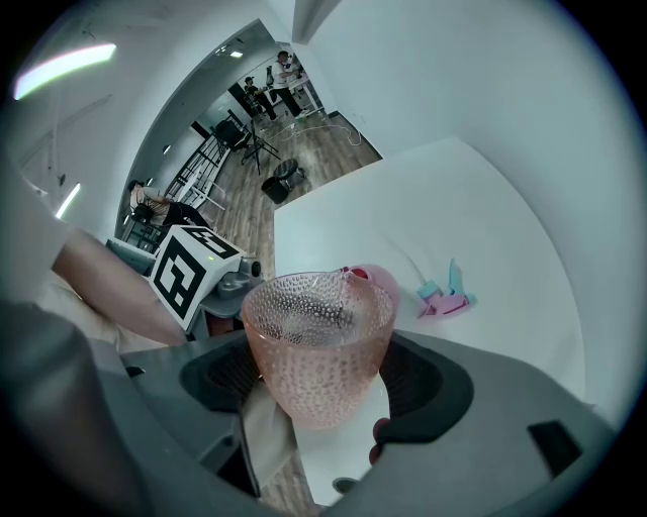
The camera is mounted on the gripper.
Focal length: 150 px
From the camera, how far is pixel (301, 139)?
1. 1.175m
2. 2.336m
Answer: 2
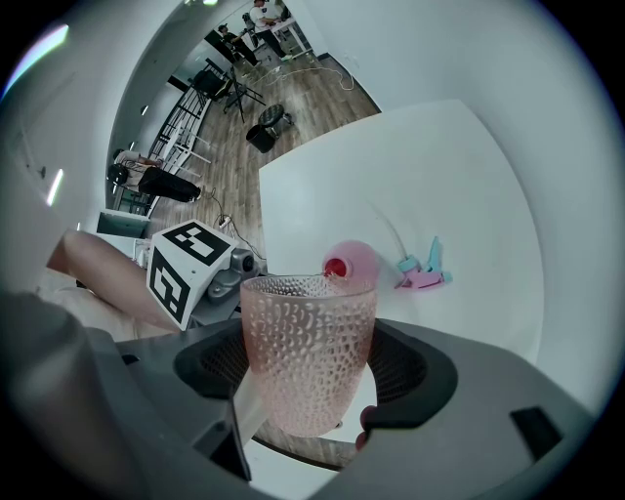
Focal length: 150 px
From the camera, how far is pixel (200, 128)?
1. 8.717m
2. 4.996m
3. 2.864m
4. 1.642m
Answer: 3
